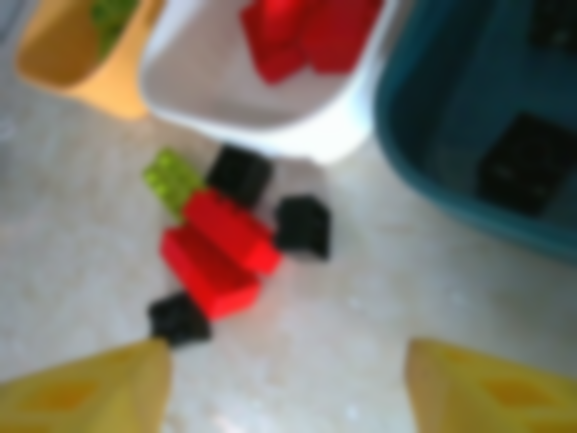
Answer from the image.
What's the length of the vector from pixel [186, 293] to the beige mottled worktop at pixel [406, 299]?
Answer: 13.1 cm
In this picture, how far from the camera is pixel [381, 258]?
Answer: 19.9 cm
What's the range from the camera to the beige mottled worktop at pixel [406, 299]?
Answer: 18.7 cm
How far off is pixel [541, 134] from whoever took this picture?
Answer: 16.1 cm
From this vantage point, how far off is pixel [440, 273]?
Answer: 18.4 cm
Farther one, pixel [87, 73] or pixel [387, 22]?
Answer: pixel [87, 73]
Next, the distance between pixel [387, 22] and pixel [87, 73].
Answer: 34.3 cm
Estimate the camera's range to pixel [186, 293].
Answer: 22.6 cm
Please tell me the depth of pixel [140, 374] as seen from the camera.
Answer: 7.5 cm
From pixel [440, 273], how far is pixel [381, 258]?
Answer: 3.1 cm
